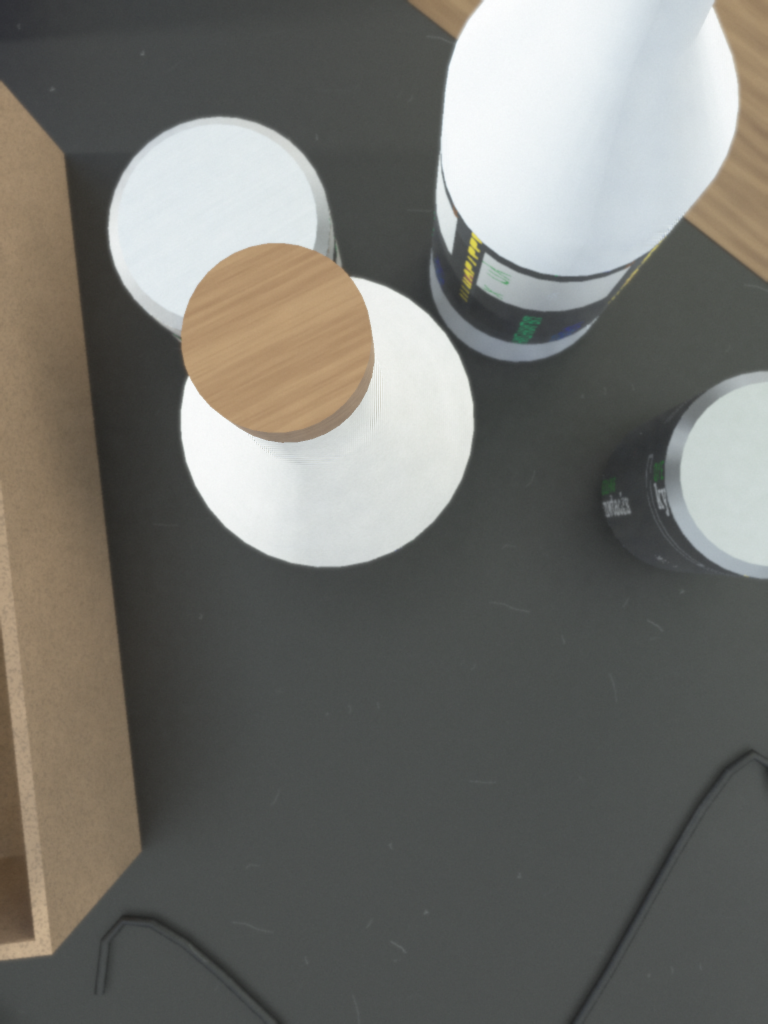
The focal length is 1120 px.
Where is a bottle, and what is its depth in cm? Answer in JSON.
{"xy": [304, 387], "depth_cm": 17.6}
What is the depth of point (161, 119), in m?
0.483
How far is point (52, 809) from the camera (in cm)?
37.0
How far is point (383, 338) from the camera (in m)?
0.251
